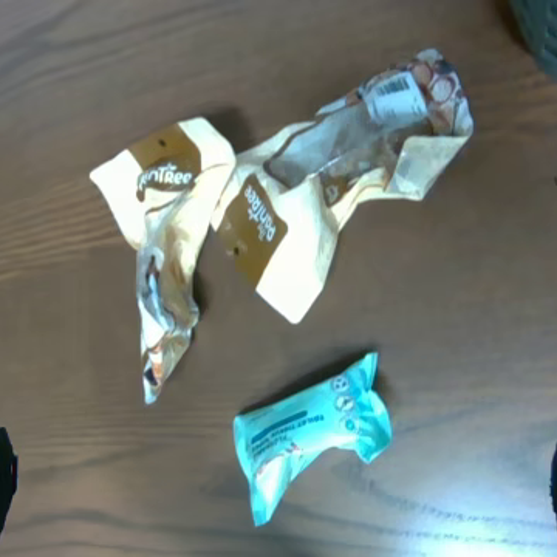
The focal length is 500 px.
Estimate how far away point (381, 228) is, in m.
0.387
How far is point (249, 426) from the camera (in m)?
0.374
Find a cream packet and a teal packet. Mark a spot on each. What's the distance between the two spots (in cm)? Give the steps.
Cream packet: pixel (376, 147), depth: about 35.4 cm
Teal packet: pixel (331, 416), depth: about 33.5 cm
Offset across the image: about 18.8 cm
Depth offset = 35.4 - 33.5 = 1.9 cm
Total distance = sqrt(offset across the image^2 + depth offset^2) = sqrt(18.8^2 + 1.9^2) = 18.9 cm
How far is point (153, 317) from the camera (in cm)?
36.5
